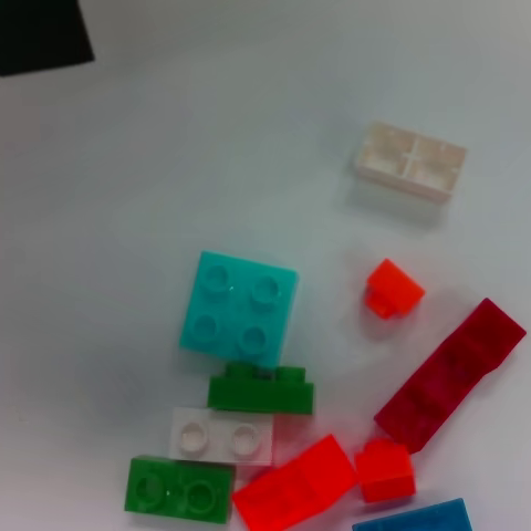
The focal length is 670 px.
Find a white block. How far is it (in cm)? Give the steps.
Position in the image: (210, 436)
Opposite edges: (171, 432), (271, 440)
Apparent size = √((271 − 171)² + (440 − 432)²) = 100 px
True size ≈ 3.0 cm
Depth = focal length × true size ÷ apparent size = 670 × 3.0 ÷ 100 = 20.1 cm
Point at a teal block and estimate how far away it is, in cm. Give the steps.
Position in the image: (241, 298)
Opposite edges: (227, 358), (250, 261)
Apparent size = √((250 − 227)² + (358 − 261)²) = 100 px
True size ≈ 3.0 cm
Depth = focal length × true size ÷ apparent size = 670 × 3.0 ÷ 100 = 20.1 cm
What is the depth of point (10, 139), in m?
0.228
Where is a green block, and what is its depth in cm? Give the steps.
Position in the image: (166, 487)
Opposite edges: (128, 482), (229, 495)
Apparent size = √((229 − 128)² + (495 − 482)²) = 102 px
True size ≈ 3.0 cm
Depth = focal length × true size ÷ apparent size = 670 × 3.0 ÷ 102 = 19.7 cm
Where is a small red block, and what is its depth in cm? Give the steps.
Position in the image: (384, 469)
Opposite edges: (357, 474), (410, 463)
Apparent size = √((410 − 357)² + (474 − 463)²) = 54 px
True size ≈ 1.5 cm
Depth = focal length × true size ÷ apparent size = 670 × 1.5 ÷ 54 = 18.6 cm
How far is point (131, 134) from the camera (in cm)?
22.4
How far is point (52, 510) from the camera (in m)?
0.209
